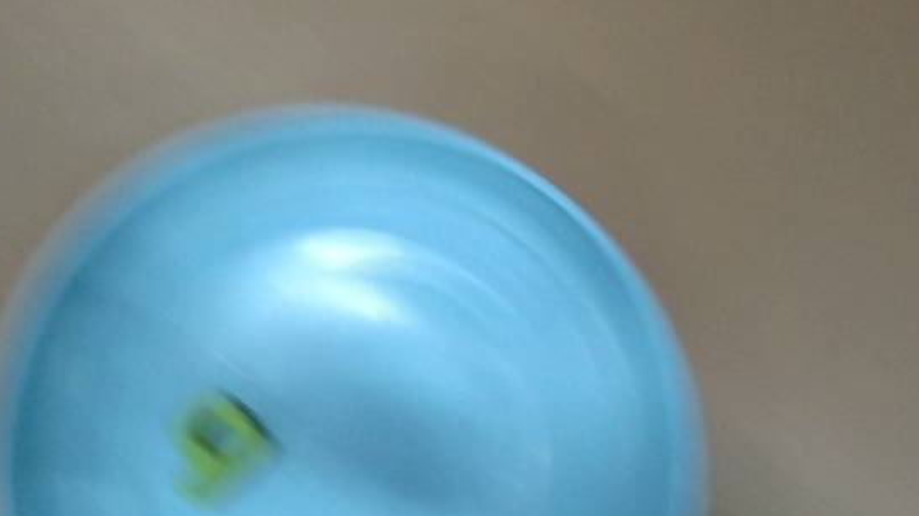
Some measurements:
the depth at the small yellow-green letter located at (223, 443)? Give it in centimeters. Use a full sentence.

The small yellow-green letter located at (223, 443) appears at a camera distance of 20.4 cm.

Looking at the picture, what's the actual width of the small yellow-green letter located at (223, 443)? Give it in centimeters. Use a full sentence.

Width-wise, the small yellow-green letter located at (223, 443) comes in at 2.6 cm.

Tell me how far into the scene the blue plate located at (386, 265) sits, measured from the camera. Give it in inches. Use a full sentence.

From where the picture was taken, the blue plate located at (386, 265) is about 7.8 in away.

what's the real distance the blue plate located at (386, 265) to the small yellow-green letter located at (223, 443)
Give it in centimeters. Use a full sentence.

A string stretched from the blue plate located at (386, 265) to the small yellow-green letter located at (223, 443) would measure 7.5 cm.

